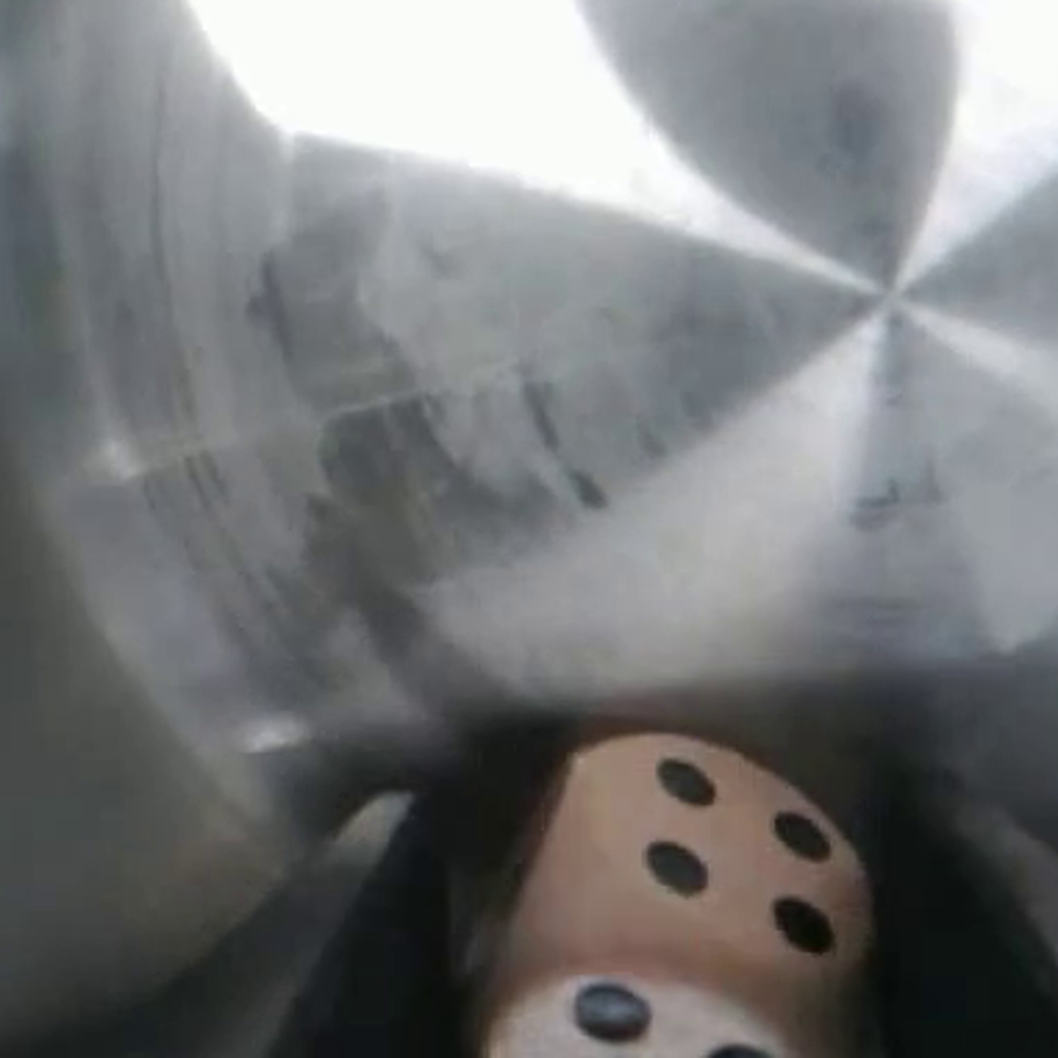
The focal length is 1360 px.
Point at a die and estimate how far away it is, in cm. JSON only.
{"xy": [670, 964], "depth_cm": 10.4}
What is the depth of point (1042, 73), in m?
0.108
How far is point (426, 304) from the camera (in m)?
0.119
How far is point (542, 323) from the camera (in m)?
0.118
